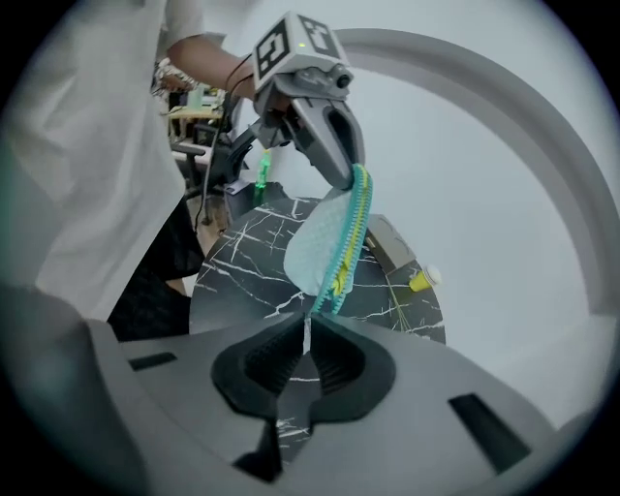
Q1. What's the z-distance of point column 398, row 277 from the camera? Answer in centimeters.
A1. 46.3 centimeters

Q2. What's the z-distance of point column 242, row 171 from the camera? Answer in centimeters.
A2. 120.3 centimeters

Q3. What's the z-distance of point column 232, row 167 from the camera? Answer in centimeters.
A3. 93.1 centimeters

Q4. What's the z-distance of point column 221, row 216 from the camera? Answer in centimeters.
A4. 118.4 centimeters

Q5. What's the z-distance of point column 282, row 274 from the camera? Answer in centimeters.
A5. 32.1 centimeters

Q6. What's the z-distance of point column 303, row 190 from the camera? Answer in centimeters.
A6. 99.1 centimeters

